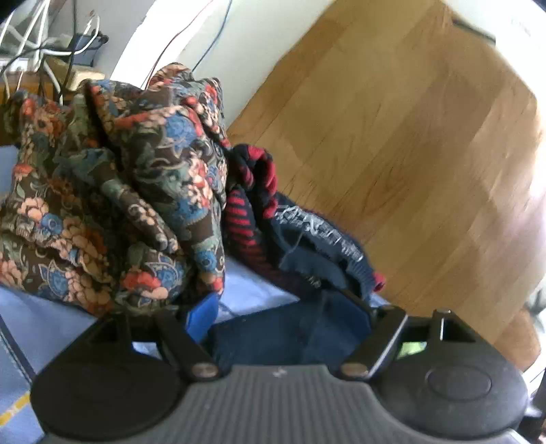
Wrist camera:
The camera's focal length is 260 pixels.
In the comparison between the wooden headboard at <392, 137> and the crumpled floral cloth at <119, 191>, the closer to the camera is the crumpled floral cloth.
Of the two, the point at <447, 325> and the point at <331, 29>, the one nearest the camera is the point at <447, 325>.
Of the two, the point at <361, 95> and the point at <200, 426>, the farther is the point at <361, 95>.
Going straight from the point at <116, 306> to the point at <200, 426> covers 117 millimeters.
